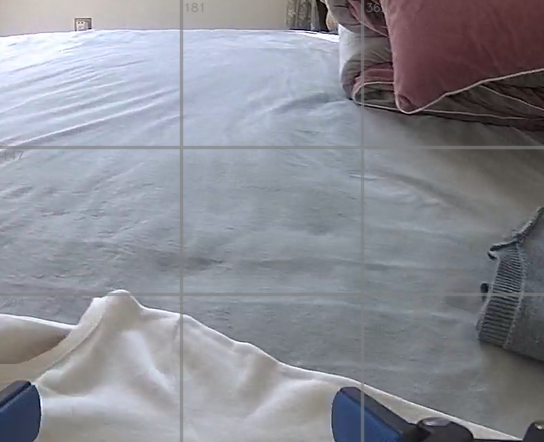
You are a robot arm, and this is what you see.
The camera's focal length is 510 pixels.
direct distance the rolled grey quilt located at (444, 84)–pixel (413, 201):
8.5 inches
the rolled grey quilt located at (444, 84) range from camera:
25.1 inches
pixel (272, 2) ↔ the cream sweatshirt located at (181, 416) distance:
89.3 inches
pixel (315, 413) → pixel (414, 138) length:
19.6 inches
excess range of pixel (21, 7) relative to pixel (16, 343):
75.6 inches
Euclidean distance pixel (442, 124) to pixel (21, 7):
89.5 inches
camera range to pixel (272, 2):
88.1 inches
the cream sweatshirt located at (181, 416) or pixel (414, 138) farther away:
Pixel (414, 138)
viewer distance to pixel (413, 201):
20.4 inches
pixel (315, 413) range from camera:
11.1 inches
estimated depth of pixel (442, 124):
30.1 inches
